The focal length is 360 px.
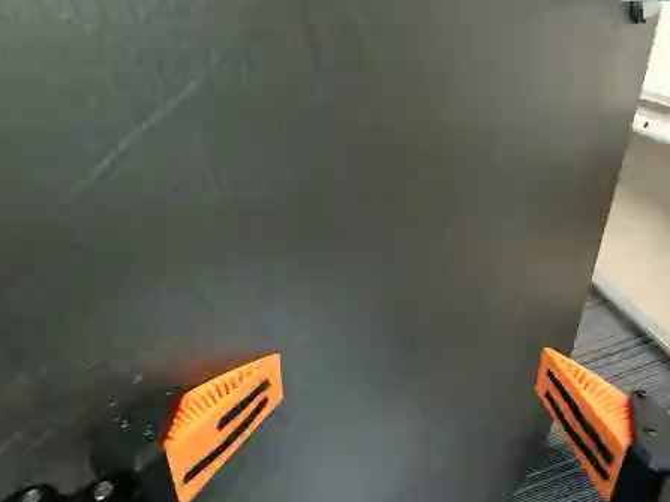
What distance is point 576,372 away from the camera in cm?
13.4

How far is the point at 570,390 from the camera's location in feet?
0.42

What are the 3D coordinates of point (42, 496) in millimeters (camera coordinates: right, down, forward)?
(-84, 71, 111)

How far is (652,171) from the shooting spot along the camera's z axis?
89.8 centimetres

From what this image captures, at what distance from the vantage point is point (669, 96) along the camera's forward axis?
2.343 feet

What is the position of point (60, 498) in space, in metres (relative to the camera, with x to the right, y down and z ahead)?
(-0.081, 0.074, 0.113)

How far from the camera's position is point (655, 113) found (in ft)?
2.47

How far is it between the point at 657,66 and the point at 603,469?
1014mm

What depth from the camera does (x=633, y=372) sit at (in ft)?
3.02

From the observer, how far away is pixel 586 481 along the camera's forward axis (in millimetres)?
749

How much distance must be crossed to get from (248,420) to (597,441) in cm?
14.6

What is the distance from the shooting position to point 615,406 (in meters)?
0.11

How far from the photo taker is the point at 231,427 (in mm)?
158

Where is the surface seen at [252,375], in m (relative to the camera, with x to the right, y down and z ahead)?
(-0.037, 0.057, 0.168)
